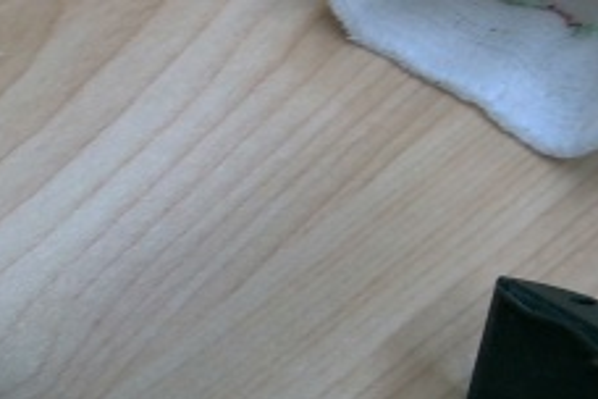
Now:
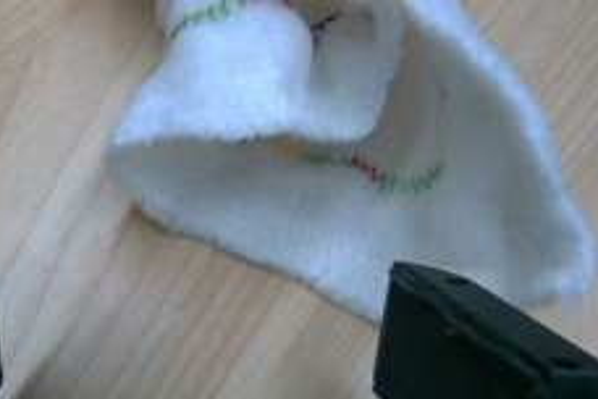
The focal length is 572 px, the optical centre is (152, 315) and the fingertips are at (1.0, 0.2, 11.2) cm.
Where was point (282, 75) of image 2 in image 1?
out of view
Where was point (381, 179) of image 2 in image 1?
[577, 26]
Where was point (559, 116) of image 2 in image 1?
out of view
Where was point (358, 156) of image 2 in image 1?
[554, 5]
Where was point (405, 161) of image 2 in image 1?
out of view
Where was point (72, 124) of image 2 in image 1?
out of view
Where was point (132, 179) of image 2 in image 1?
out of view
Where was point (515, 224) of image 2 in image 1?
out of view
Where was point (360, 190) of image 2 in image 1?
[552, 30]
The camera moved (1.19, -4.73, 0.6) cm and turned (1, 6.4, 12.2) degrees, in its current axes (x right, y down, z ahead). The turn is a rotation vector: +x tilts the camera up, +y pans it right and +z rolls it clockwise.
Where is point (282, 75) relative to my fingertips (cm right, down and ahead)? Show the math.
In image 1: out of view, so can't triangulate
Estimated depth ≈ 11.8 cm
Right of the camera = (x − centre x) × depth / focal length = (282 − 152) × 11.8 / 572 = 2.7 cm
Down from the camera = (y − centre y) × depth / focal length = (75 − 315) × 11.8 / 572 = -5.0 cm
From the fingertips = (right, down, depth) − fingertips = (2.7, -5.0, 11.8) − (1.0, 0.2, 11.2) = (1.7, -5.2, 0.6) cm
Between the fingers? no
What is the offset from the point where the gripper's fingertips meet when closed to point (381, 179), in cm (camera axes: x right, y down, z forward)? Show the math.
In image 1: (577, 26)
Lens distortion: small
Without the rotation = (577, 26) rotated by (-1, -6.4, -12.2) degrees = (420, -14)
Parallax in y = -14 − 179 = -193 px
Pixels from centre = -14 − 315 = -329 px
Depth = (focal length × move down − pixels from centre × move ahead) / parallax = (572 × (-4.73) − (-329) × 0.6) / (-193) = (-2705.56 − (-197.4)) / (-193) = -2508.16 / (-193) = 13.0 cm
Right of the camera = (x − centre x) × depth / focal length = (381 − 152) × 13.0 / 572 = 5.2 cm
Down from the camera = (y − centre y) × depth / focal length = (179 − 315) × 13.0 / 572 = -3.1 cm
From the fingertips = (right, down, depth) − fingertips = (5.2, -3.1, 13.0) − (1.0, 0.2, 11.2) = (4.2, -3.3, 1.8) cm
Between the fingers? no
